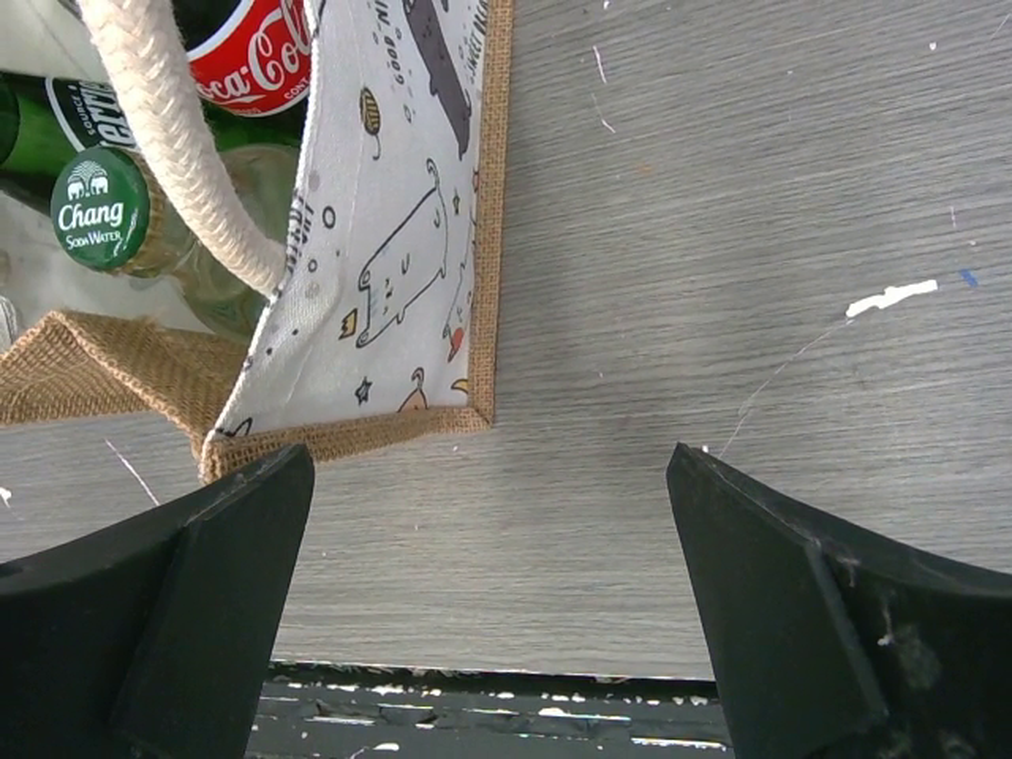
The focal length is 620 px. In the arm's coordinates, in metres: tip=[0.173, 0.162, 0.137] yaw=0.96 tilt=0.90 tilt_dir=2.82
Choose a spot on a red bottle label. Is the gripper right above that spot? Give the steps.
Red bottle label: at (250, 70)
Where the gripper would land: (593, 421)
Gap right in the picture ≈ -0.066 m
Gap up in the picture ≈ 0.101 m
Picture right, in the arm's axes = (cos(yaw), sin(yaw)) = (cos(0.96), sin(0.96)) = (0.574, 0.819)
Picture up, in the arm's axes = (-sin(yaw), cos(yaw)) = (-0.819, 0.574)
Move = gap right * picture right + gap up * picture up = -0.066 * (0.574, 0.819) + 0.101 * (-0.819, 0.574) = (-0.121, 0.004) m
Target = tip + move = (0.173, 0.162) + (-0.121, 0.004) = (0.052, 0.166) m
Distance to move = sqrt((-0.121)^2 + 0.004^2) = 0.121 m
Lined up (within 0.02 m)? 0.121 >= 0.02, so no
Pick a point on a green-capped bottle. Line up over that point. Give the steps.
Green-capped bottle: at (117, 225)
Where the gripper would land: (593, 421)
Gap right in the picture ≈ -0.071 m
Gap up in the picture ≈ 0.053 m
Picture right, in the arm's axes = (cos(yaw), sin(yaw)) = (cos(0.96), sin(0.96)) = (0.574, 0.819)
Picture up, in the arm's axes = (-sin(yaw), cos(yaw)) = (-0.819, 0.574)
Move = gap right * picture right + gap up * picture up = -0.071 * (0.574, 0.819) + 0.053 * (-0.819, 0.574) = (-0.084, -0.028) m
Target = tip + move = (0.173, 0.162) + (-0.084, -0.028) = (0.089, 0.134) m
Distance to move = sqrt((-0.084)^2 + (-0.028)^2) = 0.089 m
Lined up before the move (within 0.02 m)? 0.089 >= 0.02, so no
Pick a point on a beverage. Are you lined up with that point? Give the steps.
Beverage: at (51, 117)
Where the gripper would land: (593, 421)
Gap right in the picture ≈ -0.123 m
Gap up in the picture ≈ 0.092 m
Picture right, in the arm's axes = (cos(yaw), sin(yaw)) = (cos(0.96), sin(0.96)) = (0.574, 0.819)
Picture up, in the arm's axes = (-sin(yaw), cos(yaw)) = (-0.819, 0.574)
Move = gap right * picture right + gap up * picture up = -0.123 * (0.574, 0.819) + 0.092 * (-0.819, 0.574) = (-0.146, -0.048) m
Target = tip + move = (0.173, 0.162) + (-0.146, -0.048) = (0.027, 0.114) m
Distance to move = sqrt((-0.146)^2 + (-0.048)^2) = 0.154 m
Lined up (within 0.02 m)? 0.154 >= 0.02, so no
